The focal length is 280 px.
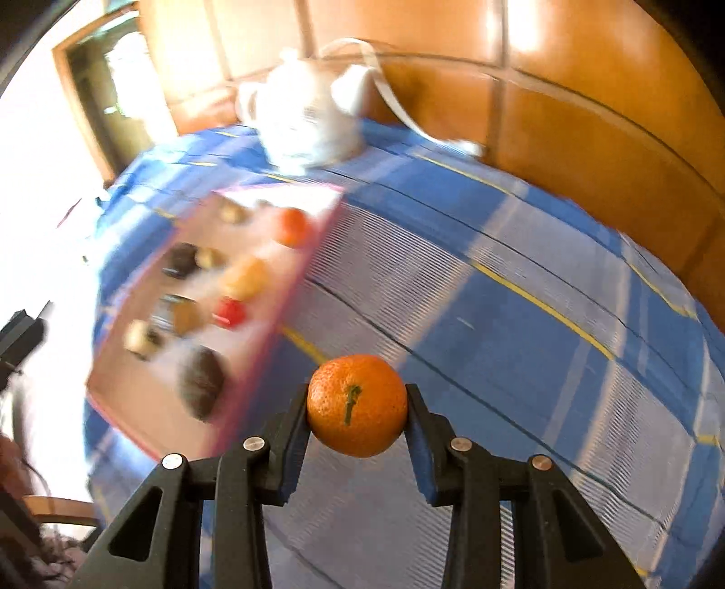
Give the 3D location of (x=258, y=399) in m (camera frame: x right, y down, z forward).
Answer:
(-0.071, 0.061, 0.188)

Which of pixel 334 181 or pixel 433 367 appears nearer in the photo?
pixel 433 367

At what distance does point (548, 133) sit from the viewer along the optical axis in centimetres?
25.8

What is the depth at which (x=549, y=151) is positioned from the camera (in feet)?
0.908

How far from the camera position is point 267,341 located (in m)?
0.196

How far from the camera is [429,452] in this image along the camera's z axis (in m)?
0.073

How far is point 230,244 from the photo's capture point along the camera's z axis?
28.8 centimetres

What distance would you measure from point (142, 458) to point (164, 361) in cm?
9.5

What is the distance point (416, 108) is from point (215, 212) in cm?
36.6

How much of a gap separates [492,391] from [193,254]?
1.022 feet

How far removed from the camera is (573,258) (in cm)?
23.6

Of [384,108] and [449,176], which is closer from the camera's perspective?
[449,176]

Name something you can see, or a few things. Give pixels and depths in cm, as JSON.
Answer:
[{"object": "mandarin", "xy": [356, 404], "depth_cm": 9.1}]

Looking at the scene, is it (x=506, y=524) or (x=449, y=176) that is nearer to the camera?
(x=506, y=524)

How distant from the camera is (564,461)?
0.139m

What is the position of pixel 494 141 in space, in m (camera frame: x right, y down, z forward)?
(0.213, -0.272, 0.331)

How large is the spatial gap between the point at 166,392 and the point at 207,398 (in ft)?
0.244

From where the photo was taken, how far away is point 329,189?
0.276m
